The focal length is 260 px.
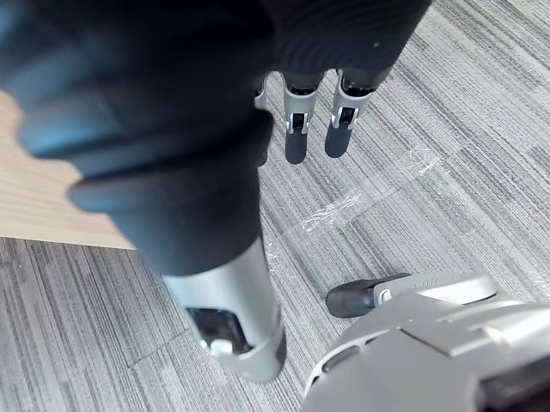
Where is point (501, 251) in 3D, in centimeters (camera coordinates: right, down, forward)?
(44.6, 6.7, 49.5)

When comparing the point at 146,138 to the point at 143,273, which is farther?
the point at 143,273

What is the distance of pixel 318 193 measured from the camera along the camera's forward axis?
60.7 centimetres

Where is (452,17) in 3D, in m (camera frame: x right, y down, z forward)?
(0.423, -0.453, 0.588)

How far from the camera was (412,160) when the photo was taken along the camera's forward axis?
563 mm

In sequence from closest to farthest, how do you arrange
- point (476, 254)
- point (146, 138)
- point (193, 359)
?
point (146, 138)
point (476, 254)
point (193, 359)

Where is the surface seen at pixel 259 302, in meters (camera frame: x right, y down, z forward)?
(-0.002, 0.021, 0.063)

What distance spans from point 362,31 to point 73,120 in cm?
7.7

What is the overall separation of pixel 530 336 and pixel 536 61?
2.178 ft

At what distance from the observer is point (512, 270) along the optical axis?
48.6cm

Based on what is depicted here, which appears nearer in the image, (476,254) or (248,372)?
(248,372)

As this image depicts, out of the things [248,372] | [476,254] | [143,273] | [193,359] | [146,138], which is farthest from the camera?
[143,273]

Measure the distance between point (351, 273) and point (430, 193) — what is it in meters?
0.233

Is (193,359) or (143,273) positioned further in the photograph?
(143,273)

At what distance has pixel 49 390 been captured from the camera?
745mm

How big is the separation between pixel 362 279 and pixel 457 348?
350 millimetres

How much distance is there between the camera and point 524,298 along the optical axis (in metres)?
0.474

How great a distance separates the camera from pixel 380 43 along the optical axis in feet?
0.260

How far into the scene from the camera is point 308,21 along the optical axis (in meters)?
0.066

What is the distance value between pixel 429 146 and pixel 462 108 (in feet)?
0.344

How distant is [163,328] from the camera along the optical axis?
2.187 feet

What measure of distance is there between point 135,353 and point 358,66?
810mm

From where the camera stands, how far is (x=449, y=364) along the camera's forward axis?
6.82 inches
